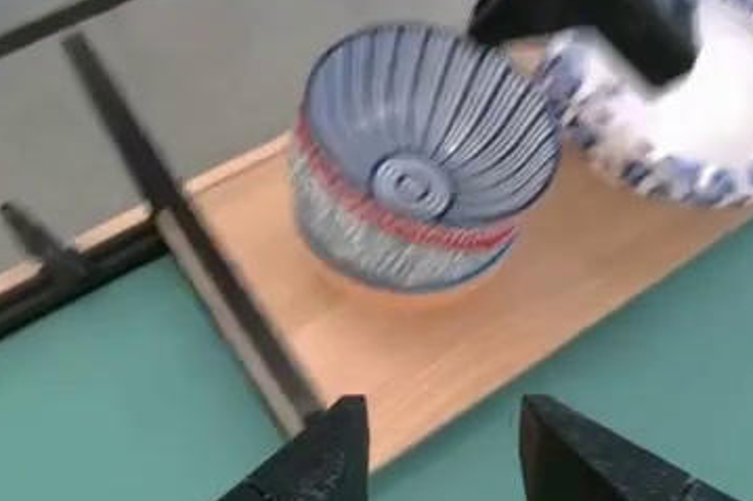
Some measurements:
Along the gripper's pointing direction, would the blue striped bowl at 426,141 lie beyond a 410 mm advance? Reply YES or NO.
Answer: NO
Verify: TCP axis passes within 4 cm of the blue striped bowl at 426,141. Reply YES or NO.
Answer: YES
